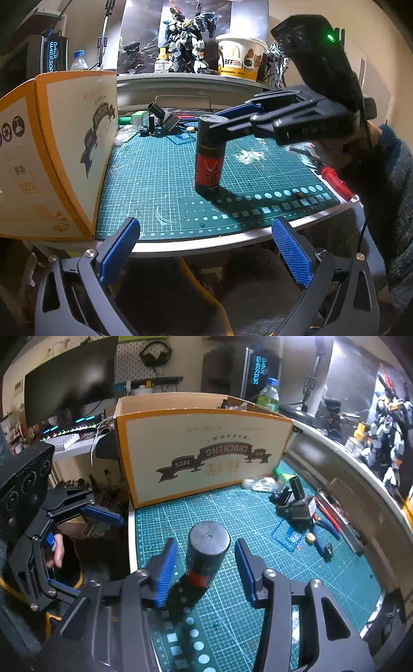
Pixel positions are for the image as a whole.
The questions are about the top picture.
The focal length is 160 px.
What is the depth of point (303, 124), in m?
0.09
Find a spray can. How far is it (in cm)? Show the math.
Location: (208, 165)
Opposite edges: (196, 153), (224, 156)
Span in pixels = sqrt((224 - 196)^2 + (156 - 153)^2) = 28 px
Physical span ≈ 3.1 cm
Depth = focal length * physical span / span in pixels = 160 * 3.1 / 28 = 17.7 cm
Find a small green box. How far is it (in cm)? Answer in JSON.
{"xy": [139, 117], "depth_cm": 34.0}
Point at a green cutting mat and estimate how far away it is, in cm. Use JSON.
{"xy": [154, 180], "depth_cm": 21.9}
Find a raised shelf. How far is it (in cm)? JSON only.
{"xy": [180, 77], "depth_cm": 42.3}
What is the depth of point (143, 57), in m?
0.40
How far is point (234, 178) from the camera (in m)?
0.24
